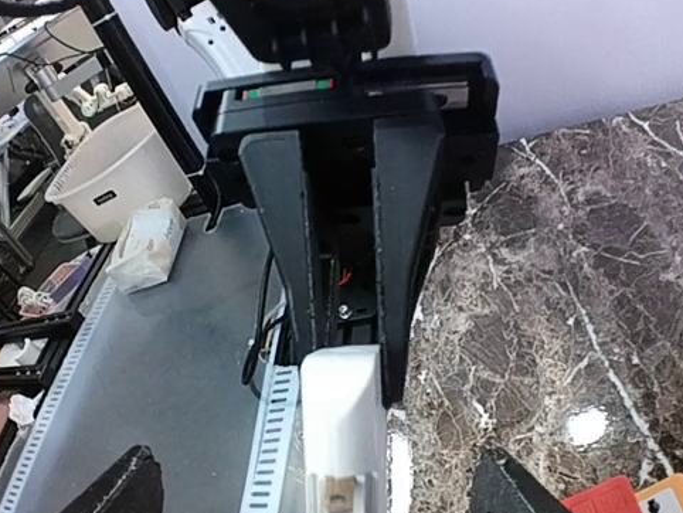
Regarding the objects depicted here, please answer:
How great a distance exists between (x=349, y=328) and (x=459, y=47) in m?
0.38

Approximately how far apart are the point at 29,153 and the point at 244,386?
12.286 feet

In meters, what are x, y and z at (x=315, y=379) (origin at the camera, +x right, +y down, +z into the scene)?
(-0.005, 0.026, 0.099)

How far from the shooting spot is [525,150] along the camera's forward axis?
595mm

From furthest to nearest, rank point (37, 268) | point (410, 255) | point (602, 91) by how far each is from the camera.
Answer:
1. point (37, 268)
2. point (602, 91)
3. point (410, 255)

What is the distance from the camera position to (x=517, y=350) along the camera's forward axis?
404 mm

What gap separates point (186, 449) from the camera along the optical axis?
451 mm

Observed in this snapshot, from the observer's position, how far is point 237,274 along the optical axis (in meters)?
0.64

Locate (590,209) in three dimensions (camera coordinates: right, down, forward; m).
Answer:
(0.272, -0.049, 0.483)

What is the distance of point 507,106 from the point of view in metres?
0.62

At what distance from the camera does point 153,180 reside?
2.449 ft

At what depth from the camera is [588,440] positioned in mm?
321

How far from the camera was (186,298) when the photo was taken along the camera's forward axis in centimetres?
63.9

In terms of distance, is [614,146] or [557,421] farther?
[614,146]

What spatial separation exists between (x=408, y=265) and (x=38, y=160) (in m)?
4.02

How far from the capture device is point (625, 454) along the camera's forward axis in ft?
0.98

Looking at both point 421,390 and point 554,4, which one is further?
point 554,4

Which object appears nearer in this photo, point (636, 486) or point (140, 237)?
point (636, 486)

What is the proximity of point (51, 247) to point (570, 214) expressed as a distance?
10.332 ft

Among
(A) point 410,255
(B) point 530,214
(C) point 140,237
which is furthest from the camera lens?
(C) point 140,237

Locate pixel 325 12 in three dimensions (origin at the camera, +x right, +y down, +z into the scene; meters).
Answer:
(-0.003, -0.050, 0.091)

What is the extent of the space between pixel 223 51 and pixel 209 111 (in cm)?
31.9

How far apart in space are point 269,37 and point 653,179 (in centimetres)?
52.7
